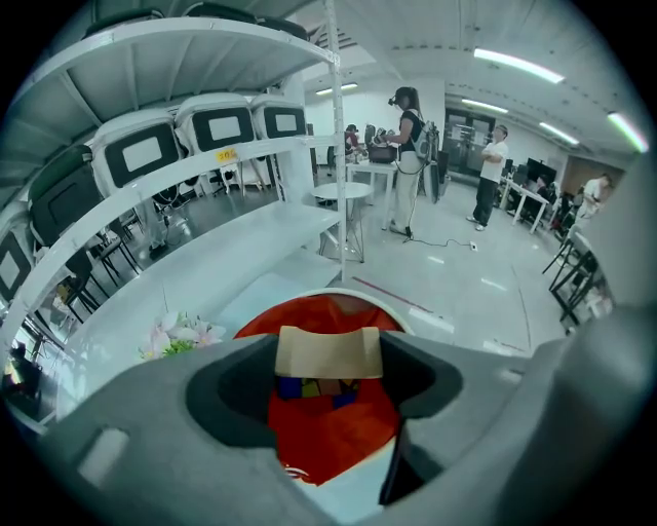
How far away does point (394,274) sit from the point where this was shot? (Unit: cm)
Approximately 132.3cm.
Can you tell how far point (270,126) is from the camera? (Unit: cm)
Approximately 52.4cm.
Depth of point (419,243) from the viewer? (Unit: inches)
Approximately 64.2in.
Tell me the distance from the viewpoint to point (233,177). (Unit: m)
Approximately 3.059m.
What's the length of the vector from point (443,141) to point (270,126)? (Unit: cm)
Approximately 499.8cm.
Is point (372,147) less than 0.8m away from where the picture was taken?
No.
